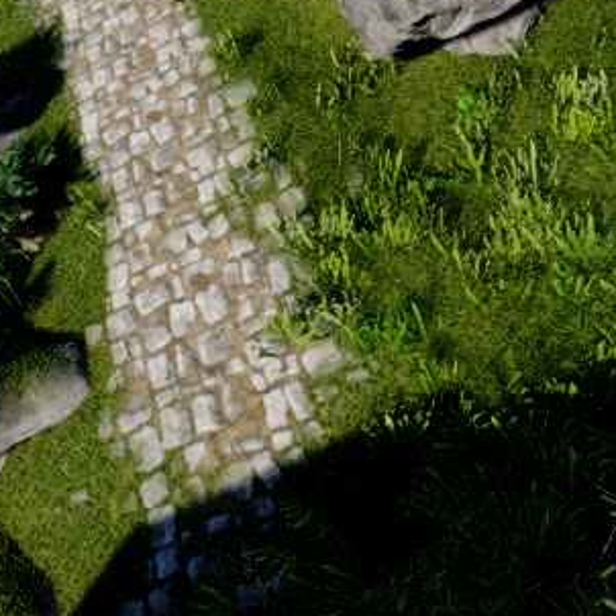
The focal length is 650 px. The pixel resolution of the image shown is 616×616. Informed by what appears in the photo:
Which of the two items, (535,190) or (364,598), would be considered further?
(535,190)

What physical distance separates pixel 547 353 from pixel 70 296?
4923mm

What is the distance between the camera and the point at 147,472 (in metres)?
5.89

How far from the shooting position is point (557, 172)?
6.23m

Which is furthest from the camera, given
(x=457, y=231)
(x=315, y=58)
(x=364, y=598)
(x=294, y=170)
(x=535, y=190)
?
(x=315, y=58)

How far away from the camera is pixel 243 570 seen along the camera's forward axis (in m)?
5.24

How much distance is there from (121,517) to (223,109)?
479 centimetres

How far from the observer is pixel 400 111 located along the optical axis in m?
7.41

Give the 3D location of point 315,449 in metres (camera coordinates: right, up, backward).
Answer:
(0.04, -1.16, -5.54)

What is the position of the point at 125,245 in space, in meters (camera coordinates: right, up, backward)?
(-2.10, 0.72, -7.27)

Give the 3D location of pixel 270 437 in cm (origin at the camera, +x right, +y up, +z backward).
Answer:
(-35, -110, -570)

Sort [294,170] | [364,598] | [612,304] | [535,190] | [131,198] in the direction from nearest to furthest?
[364,598] < [612,304] < [535,190] < [294,170] < [131,198]

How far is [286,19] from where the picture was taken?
8405 millimetres

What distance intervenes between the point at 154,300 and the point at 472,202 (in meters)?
3.37

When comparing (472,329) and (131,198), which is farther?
(131,198)

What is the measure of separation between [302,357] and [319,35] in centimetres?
459

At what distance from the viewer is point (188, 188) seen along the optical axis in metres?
7.38

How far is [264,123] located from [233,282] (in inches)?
83.6

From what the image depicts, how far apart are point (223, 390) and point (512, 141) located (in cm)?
375

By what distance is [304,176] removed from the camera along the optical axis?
6.95 metres

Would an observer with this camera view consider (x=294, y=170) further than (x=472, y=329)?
Yes

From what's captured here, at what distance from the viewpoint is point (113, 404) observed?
6328 millimetres

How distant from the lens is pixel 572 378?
521 cm
